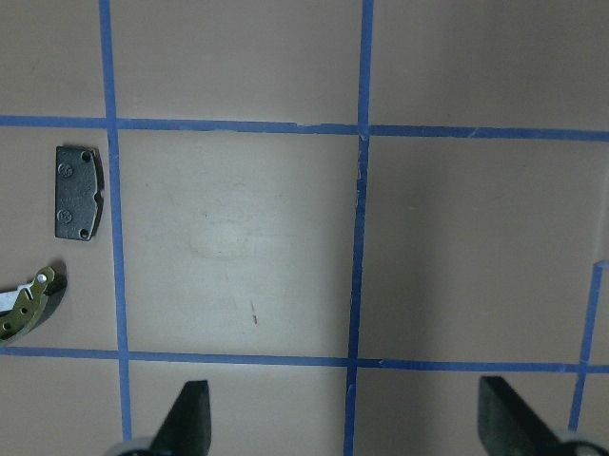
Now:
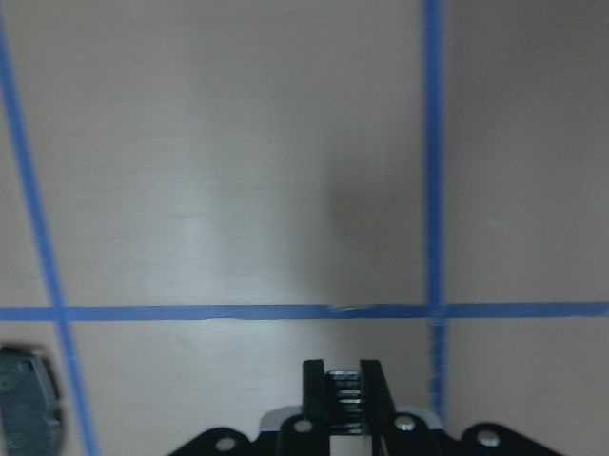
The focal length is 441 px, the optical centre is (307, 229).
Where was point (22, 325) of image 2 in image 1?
[85, 131]
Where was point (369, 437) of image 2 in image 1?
on the gripper
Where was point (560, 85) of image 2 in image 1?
out of view
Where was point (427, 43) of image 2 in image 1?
out of view
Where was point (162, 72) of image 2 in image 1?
out of view
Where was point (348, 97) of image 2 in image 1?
out of view
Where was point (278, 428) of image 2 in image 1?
on the gripper
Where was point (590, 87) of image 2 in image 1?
out of view
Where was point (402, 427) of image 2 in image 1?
on the gripper
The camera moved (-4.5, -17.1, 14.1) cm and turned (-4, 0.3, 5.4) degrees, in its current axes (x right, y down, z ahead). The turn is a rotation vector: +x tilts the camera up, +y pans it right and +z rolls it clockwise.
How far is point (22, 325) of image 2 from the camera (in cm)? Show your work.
Match in image 1: (85, 131)
Lens distortion: small
Without the rotation = (85, 131) rotated by (4, -0.3, -5.4) degrees = (69, 120)
Parallax in y = 120 - 325 = -205 px
Pixels from centre = 120 - 229 = -109 px
Depth = (focal length × move down - pixels from centre × move ahead) / parallax = (441 × (-17.1) - (-109) × 14.1) / (-205) = (-7541.1 - (-1536.9)) / (-205) = -6004.2 / (-205) = 29.3 cm
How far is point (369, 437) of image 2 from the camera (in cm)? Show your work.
Match in image 1: it moves with the camera, so can't triangulate
Depth ≈ 12.5 cm
